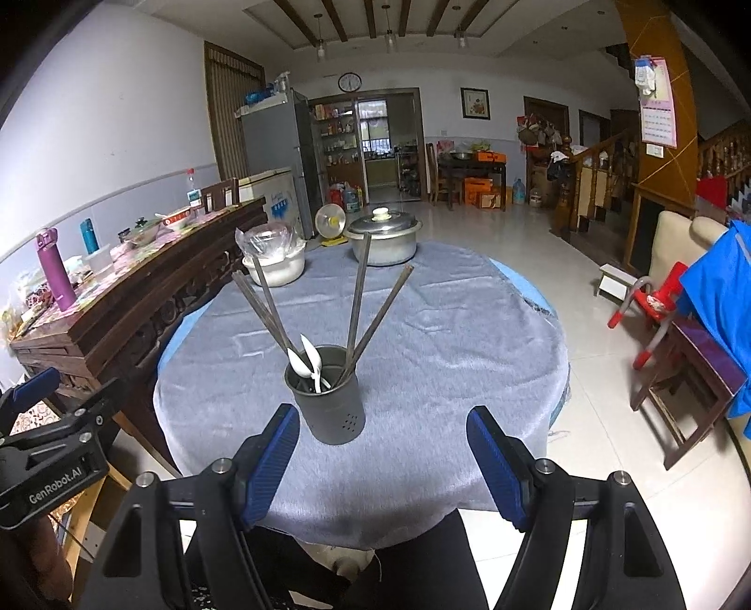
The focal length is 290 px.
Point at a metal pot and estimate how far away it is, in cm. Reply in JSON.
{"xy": [394, 229], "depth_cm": 71.0}
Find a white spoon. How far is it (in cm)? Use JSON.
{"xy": [298, 365], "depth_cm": 29.7}
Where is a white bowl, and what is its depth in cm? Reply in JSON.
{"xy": [282, 272], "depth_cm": 71.1}
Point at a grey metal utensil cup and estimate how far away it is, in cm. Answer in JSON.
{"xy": [334, 414], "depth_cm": 30.2}
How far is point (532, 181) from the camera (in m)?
4.049
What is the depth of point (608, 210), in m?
2.357
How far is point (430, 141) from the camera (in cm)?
392.5
